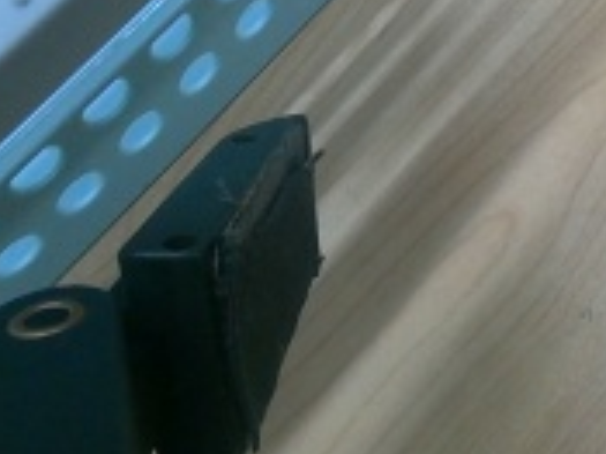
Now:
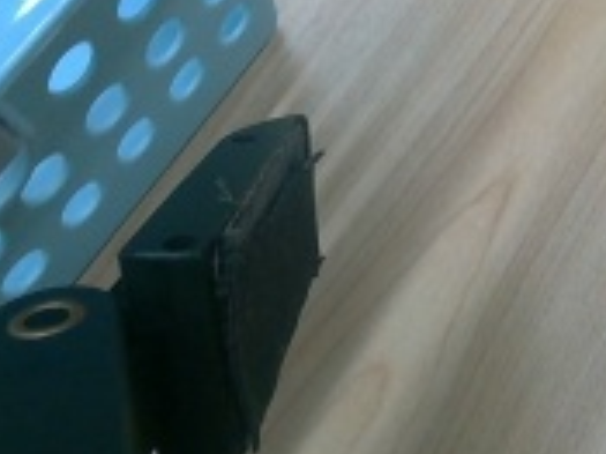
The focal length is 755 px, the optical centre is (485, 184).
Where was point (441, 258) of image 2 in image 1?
[575, 119]
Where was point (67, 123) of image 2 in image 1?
out of view
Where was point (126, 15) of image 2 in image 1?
out of view
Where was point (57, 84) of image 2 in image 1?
out of view
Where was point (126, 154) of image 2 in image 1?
out of view
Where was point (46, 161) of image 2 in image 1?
out of view
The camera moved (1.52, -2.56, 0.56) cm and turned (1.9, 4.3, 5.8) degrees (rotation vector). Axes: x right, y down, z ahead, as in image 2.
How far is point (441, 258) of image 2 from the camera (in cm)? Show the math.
Same point in image 1: (575, 119)
Lens distortion: small
Without the rotation = (575, 119) rotated by (-1.9, -4.3, -5.8) degrees = (512, 139)
Shift in y = 139 − 258 = -119 px
Pixels from centre = 139 − 184 = -45 px
Depth = (focal length × move down − pixels from centre × move ahead) ÷ shift = (755 × (-2.56) − (-45) × 0.56) ÷ (-119) = (-1932.8 − (-25.2)) ÷ (-119) = -1907.6 ÷ (-119) = 16.0 cm
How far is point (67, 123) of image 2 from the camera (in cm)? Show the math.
Same point in image 1: out of view, so can't triangulate
Estimated depth ≈ 11.7 cm
